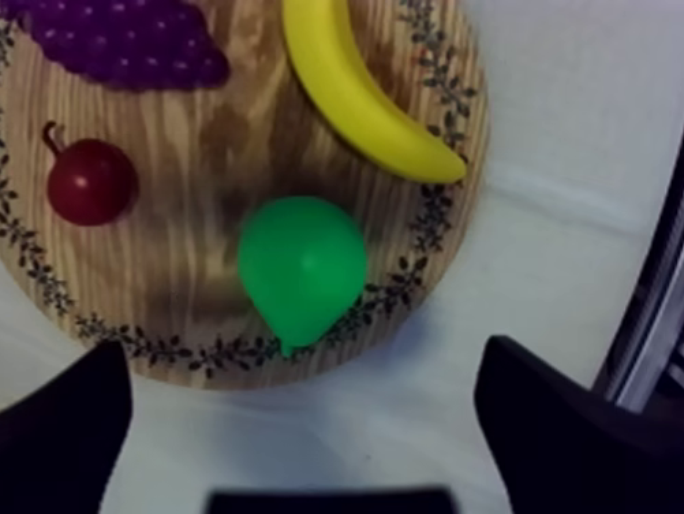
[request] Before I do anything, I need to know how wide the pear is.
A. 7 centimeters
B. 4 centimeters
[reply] A
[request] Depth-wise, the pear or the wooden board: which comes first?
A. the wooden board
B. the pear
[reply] B
